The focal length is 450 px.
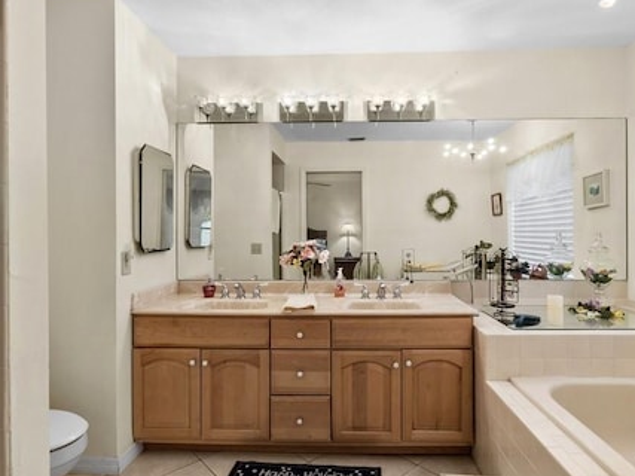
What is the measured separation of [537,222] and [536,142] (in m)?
0.54

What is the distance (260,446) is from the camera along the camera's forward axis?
2.59 meters

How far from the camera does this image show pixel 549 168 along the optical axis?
295cm

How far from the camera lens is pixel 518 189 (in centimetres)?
300

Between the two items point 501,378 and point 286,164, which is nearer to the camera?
point 501,378

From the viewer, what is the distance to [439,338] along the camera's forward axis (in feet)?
8.07

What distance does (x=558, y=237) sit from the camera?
295 cm

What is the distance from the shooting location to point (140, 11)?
2.50 meters

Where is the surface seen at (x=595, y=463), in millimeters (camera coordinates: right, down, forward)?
(864, 699, 1371)

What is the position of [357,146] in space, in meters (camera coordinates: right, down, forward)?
(0.28, -0.63, 3.10)

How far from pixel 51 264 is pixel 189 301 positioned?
0.79m

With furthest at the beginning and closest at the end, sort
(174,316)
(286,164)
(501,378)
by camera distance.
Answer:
1. (286,164)
2. (174,316)
3. (501,378)

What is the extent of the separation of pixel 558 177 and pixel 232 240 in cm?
223

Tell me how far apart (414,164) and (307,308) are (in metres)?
1.28

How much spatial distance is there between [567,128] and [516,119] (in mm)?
330

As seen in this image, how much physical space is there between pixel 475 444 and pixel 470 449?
111 millimetres

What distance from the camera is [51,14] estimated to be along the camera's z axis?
7.86 feet

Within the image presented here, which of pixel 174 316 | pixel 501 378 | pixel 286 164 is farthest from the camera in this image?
pixel 286 164

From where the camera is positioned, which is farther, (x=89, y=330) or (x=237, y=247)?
(x=237, y=247)

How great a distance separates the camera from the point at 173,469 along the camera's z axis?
2471 millimetres

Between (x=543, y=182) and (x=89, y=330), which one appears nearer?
(x=89, y=330)

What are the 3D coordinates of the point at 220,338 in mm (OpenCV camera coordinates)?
(-533, 559, 2561)

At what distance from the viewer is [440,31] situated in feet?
8.74
